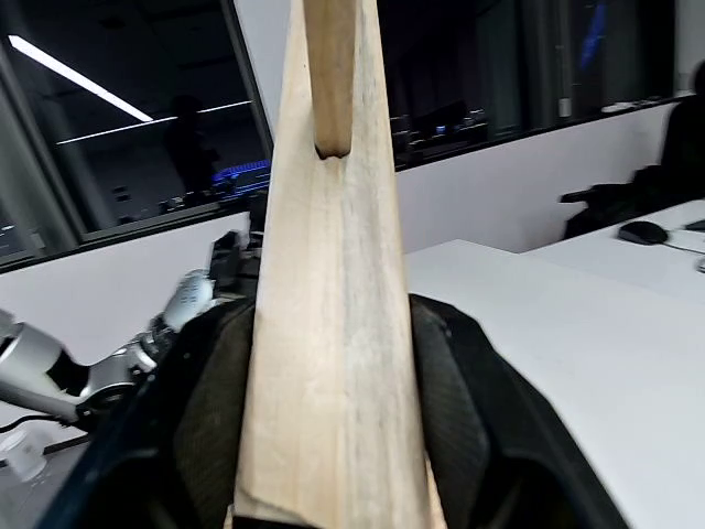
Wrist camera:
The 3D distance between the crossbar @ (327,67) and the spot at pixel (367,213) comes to 4 cm.
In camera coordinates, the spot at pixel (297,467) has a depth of 7 cm.
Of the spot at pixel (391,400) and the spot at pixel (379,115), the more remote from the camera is the spot at pixel (379,115).
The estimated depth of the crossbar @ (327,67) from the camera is 9 cm.
